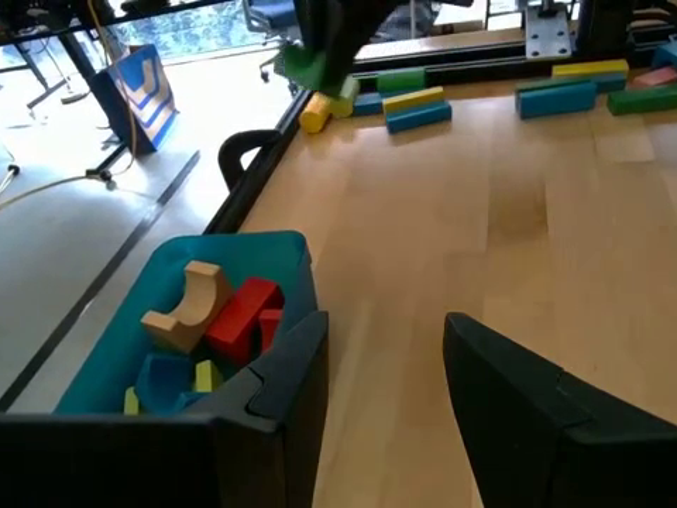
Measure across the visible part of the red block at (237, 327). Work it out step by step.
Actual size: about 6.4 cm
Edges: (222, 354), (266, 280)
Size in pixels = sqrt((266 - 222)^2 + (354 - 280)^2) = 86 px
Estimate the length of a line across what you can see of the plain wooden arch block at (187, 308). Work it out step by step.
Actual size: about 6.3 cm
Edges: (160, 341), (222, 269)
Size in pixels = sqrt((222 - 160)^2 + (341 - 269)^2) = 95 px
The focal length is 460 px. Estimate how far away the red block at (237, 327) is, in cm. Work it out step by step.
Depth = focal length * actual size / size in pixels = 460 * 6.4 / 86 = 34.2 cm
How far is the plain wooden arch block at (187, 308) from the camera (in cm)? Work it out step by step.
Depth = focal length * actual size / size in pixels = 460 * 6.3 / 95 = 30.5 cm
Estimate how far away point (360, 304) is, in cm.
35.6
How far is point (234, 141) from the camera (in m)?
0.528
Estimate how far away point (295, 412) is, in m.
0.067
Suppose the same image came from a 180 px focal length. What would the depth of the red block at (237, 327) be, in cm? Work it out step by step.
Depth = focal length * actual size / size in pixels = 180 * 6.4 / 86 = 13.4 cm
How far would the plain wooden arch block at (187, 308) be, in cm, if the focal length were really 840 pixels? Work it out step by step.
Depth = focal length * actual size / size in pixels = 840 * 6.3 / 95 = 55.7 cm
